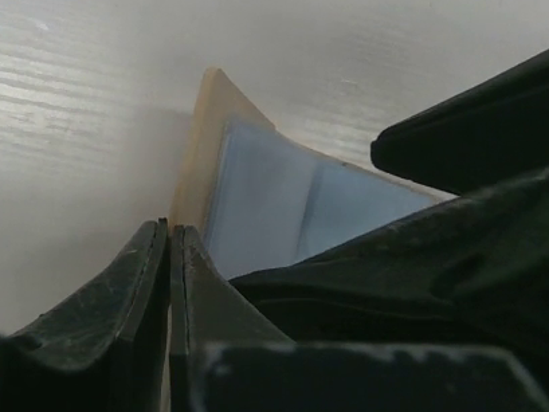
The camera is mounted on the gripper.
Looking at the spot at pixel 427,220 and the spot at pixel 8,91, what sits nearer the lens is the spot at pixel 427,220.
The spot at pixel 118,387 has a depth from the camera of 63 millimeters.
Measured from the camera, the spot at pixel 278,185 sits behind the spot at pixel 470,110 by 39 millimeters.
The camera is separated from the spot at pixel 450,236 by 95 millimeters.
